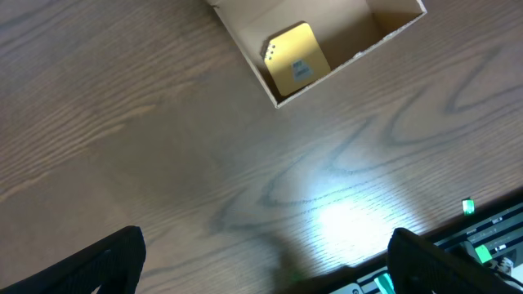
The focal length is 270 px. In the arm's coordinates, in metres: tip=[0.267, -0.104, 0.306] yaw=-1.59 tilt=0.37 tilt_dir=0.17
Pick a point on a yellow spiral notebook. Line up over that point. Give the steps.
Yellow spiral notebook: pixel (297, 64)
Spot straight below the gripper: (277, 150)
Error right in the picture ≈ 0.027 m
Error up in the picture ≈ 0.128 m
Picture right, in the arm's axes = (cos(yaw), sin(yaw)) = (cos(-1.59), sin(-1.59)) = (-0.019, -1.000)
Picture up, in the arm's axes = (-sin(yaw), cos(yaw)) = (1.000, -0.019)
Move = error right × picture right + error up × picture up = 0.027 × (-0.019, -1.000) + 0.128 × (1.000, -0.019) = (0.127, -0.029) m
Goal = tip + move = (0.267, -0.104) + (0.127, -0.029) = (0.394, -0.133) m
Length of the move = √(0.127² + (-0.029)²) = 0.130 m
Lined up to begin with (within 0.02 m)? 0.130 ≥ 0.02, so no
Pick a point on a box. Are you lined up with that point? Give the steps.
Box: pixel (355, 24)
Spot straight below the gripper: (277, 150)
Error right in the picture ≈ 0.108 m
Error up in the picture ≈ 0.185 m
Picture right, in the arm's axes = (cos(yaw), sin(yaw)) = (cos(-1.59), sin(-1.59)) = (-0.019, -1.000)
Picture up, in the arm's axes = (-sin(yaw), cos(yaw)) = (1.000, -0.019)
Move = error right × picture right + error up × picture up = 0.108 × (-0.019, -1.000) + 0.185 × (1.000, -0.019) = (0.183, -0.112) m
Goal = tip + move = (0.267, -0.104) + (0.183, -0.112) = (0.450, -0.216) m
Length of the move = √(0.183² + (-0.112)²) = 0.215 m
Lined up (within 0.02 m)? 0.215 ≥ 0.02, so no
